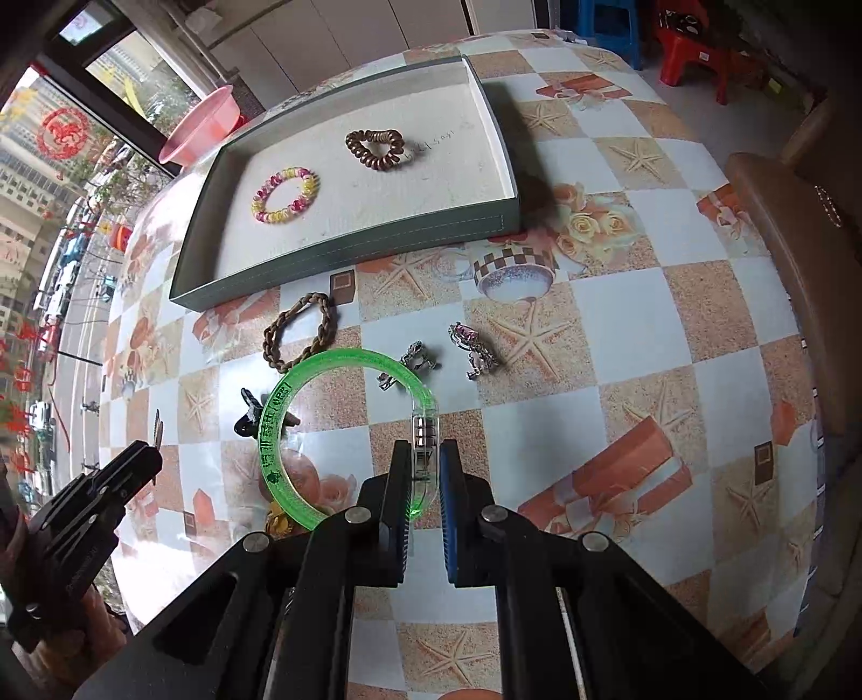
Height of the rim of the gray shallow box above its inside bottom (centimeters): 3.0 centimeters
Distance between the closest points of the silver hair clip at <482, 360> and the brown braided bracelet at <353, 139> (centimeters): 14.3 centimeters
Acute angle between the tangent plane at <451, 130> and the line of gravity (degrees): 88 degrees
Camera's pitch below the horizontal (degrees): 69 degrees
